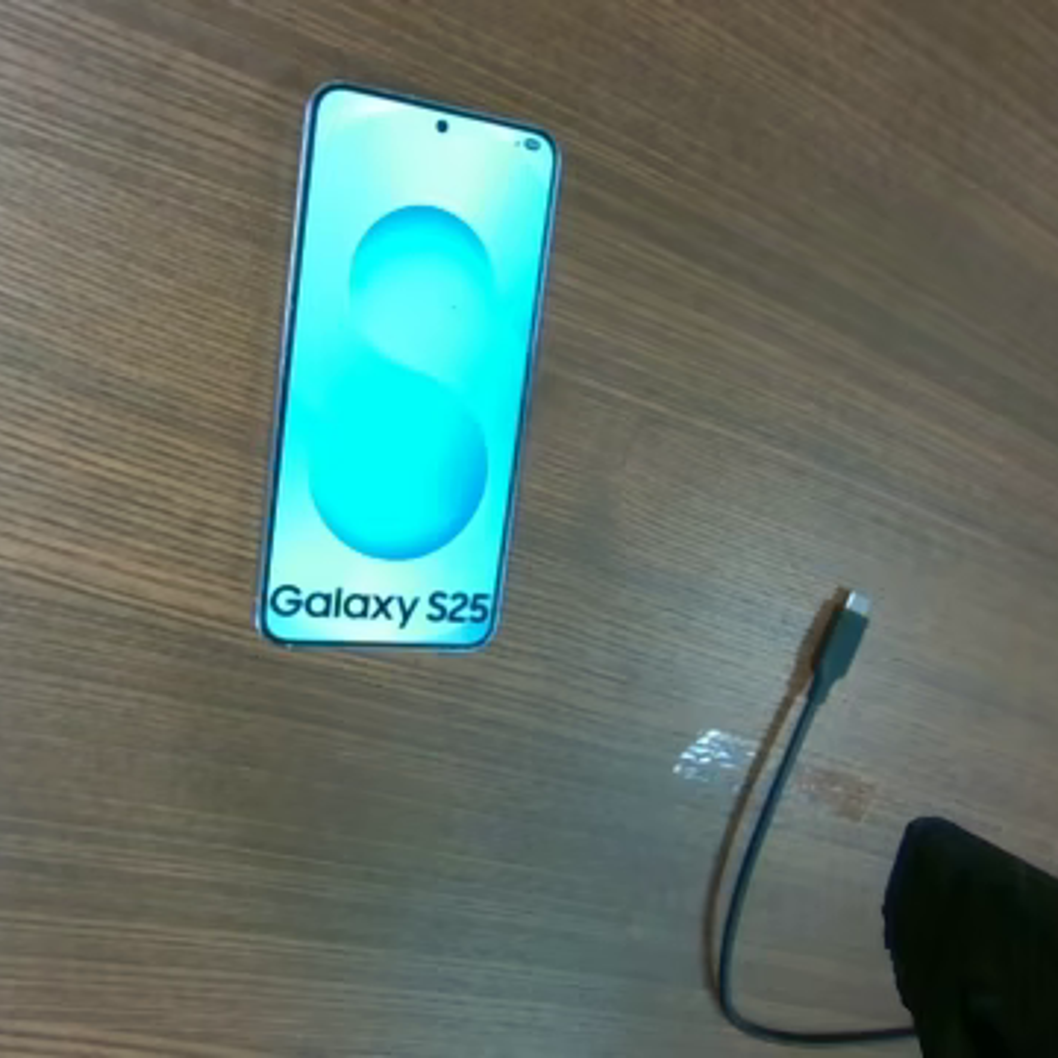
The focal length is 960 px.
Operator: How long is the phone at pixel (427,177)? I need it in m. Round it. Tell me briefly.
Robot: 0.15 meters or so.
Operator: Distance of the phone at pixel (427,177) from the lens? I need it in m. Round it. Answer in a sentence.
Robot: It's roughly 0.25 meters from the lens.
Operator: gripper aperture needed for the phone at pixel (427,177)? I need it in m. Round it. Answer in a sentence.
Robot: It's about 0.07 meters across.
